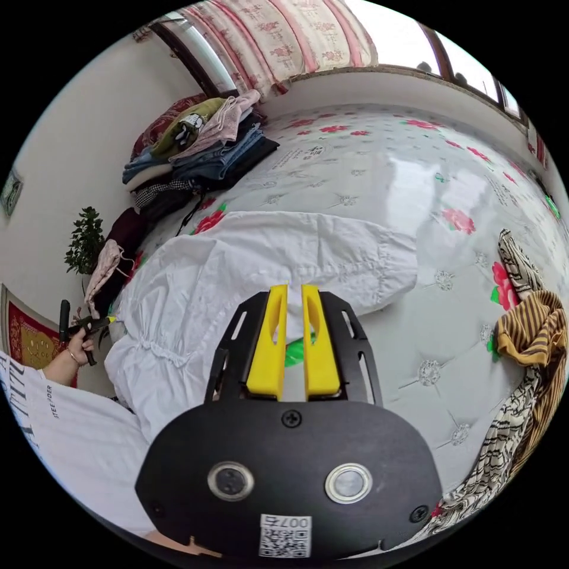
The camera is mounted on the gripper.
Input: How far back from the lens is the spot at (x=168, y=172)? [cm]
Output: approx. 70.6cm
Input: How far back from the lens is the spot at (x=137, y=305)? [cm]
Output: approx. 52.0cm
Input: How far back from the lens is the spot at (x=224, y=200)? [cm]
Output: approx. 68.6cm
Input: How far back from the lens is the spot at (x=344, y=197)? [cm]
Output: approx. 43.8cm
